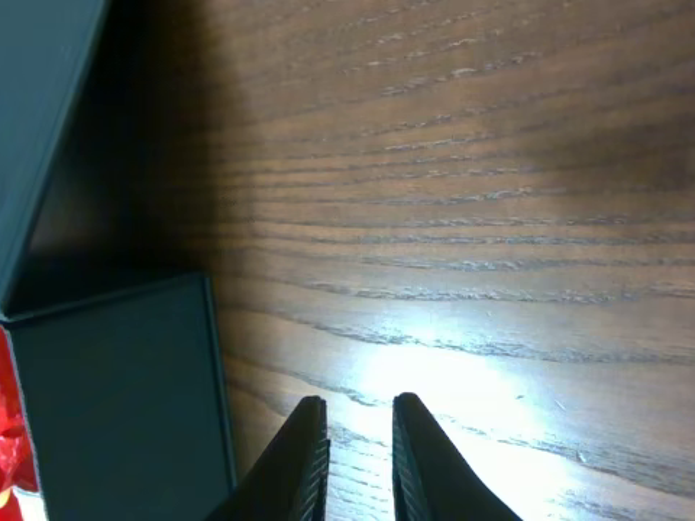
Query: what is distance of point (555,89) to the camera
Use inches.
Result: I'd estimate 4.9 in.
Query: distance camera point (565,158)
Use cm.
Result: Point (565,158) sits about 12.6 cm away.
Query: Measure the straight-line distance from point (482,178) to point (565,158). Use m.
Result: Estimated: 0.023 m.
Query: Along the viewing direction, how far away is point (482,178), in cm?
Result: 13.8 cm, roughly.
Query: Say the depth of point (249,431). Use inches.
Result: 8.4 in from the camera.
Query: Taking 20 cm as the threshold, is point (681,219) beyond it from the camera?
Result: Nope
